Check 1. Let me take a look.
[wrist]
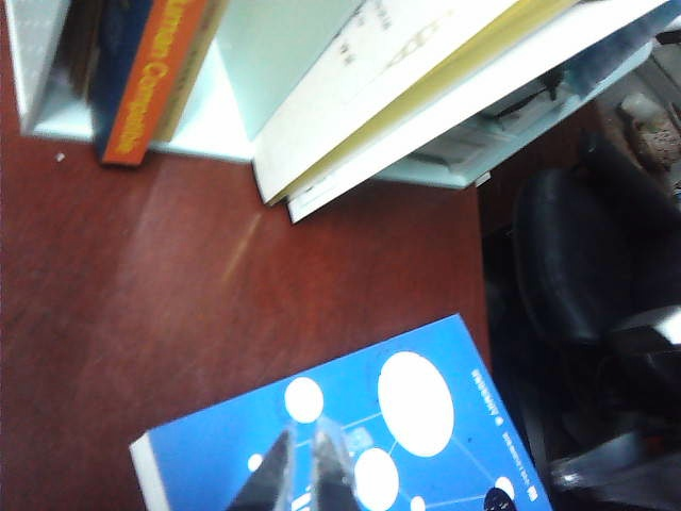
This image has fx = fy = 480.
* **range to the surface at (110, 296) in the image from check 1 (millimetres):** 239
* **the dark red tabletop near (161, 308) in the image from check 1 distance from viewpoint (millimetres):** 250
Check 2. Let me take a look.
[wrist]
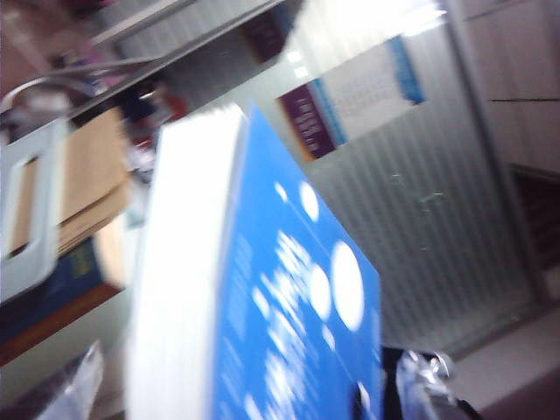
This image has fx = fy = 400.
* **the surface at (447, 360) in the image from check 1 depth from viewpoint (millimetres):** 333
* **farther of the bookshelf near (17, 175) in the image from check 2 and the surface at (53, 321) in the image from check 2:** bookshelf near (17, 175) in the image from check 2
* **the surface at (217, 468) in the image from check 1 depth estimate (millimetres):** 223
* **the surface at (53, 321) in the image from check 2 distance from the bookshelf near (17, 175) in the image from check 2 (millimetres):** 171
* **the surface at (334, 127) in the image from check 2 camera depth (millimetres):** 1332
